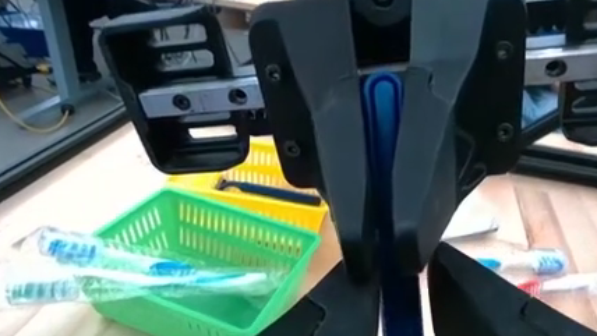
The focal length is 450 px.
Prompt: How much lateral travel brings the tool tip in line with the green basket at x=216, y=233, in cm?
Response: 13.9 centimeters to the left

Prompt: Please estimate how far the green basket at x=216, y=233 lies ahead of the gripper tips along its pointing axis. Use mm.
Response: 256 millimeters

